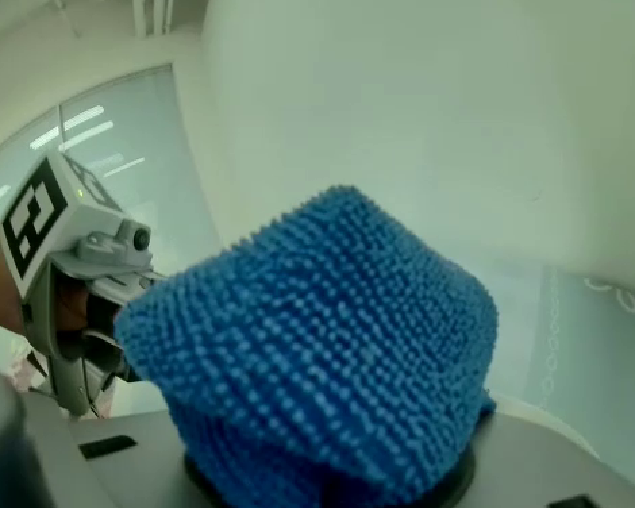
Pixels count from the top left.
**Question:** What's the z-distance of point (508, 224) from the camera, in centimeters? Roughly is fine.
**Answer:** I'd estimate 27 cm.

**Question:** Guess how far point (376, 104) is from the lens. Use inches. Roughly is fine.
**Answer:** Somewhere near 16 in.

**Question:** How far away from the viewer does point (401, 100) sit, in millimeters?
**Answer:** Around 357 mm.

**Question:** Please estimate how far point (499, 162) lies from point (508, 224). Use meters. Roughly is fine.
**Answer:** I get 0.11 m.

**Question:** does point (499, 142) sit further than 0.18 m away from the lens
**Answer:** yes

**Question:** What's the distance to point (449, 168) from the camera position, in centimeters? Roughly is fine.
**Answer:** 33 cm or so.

